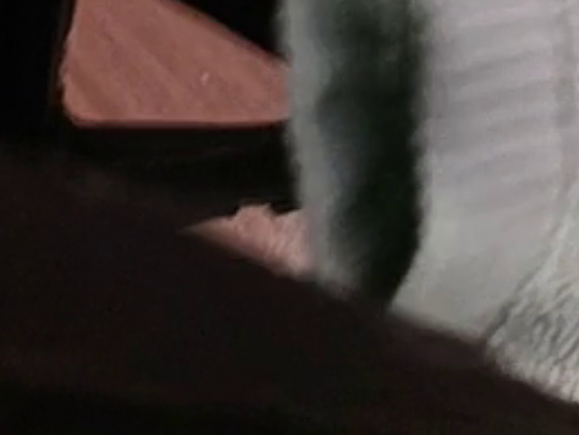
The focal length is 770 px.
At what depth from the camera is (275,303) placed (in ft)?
0.12

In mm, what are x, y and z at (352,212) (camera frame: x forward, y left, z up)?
(86, -7, 1)

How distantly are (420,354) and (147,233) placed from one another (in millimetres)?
16

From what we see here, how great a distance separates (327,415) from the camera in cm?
3.3

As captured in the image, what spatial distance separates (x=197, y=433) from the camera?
30mm

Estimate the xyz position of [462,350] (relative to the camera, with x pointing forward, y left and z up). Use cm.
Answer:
(4.3, -1.0, -0.8)

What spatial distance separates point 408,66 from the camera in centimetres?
8.3

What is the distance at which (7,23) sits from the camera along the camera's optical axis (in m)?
0.09

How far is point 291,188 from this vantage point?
0.11 meters

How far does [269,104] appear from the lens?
0.569 ft

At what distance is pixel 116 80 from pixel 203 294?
18.0 cm

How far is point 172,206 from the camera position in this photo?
0.11 metres

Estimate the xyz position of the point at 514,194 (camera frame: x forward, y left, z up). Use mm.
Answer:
(83, -25, 2)

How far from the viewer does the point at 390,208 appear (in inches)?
3.36
